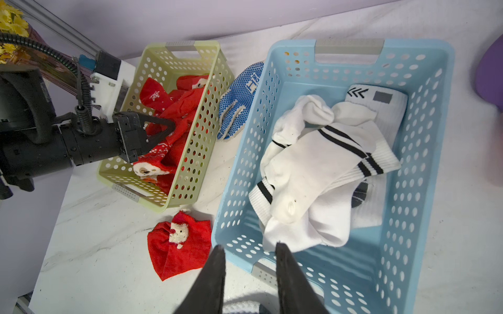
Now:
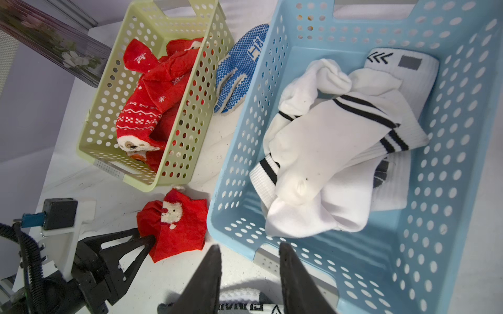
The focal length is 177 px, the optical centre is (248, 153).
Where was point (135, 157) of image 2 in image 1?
[147, 180]
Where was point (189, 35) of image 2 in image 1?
[196, 72]
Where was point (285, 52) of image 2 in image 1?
[278, 87]
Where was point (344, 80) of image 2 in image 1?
[327, 112]
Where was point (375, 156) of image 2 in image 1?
[354, 180]
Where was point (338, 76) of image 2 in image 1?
[322, 110]
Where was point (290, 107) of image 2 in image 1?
[281, 138]
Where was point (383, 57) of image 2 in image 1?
[360, 92]
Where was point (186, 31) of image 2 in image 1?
[193, 68]
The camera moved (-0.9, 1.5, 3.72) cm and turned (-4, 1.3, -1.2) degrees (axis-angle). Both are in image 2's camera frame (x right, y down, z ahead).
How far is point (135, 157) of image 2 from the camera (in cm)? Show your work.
Match in image 1: (147, 180)
Lens distortion: small
With the camera's turn undone = (147, 180) rotated by (4, -1.3, 1.2) degrees = (142, 166)
Disparity in y = 166 − 157 = 9 px, too small to triangulate
Estimated depth ≈ 35.1 cm
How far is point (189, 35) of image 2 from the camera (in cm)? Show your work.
Match in image 1: (196, 72)
Lens distortion: small, but non-square pixels can throw off triangulation
Estimated depth ≈ 36.8 cm
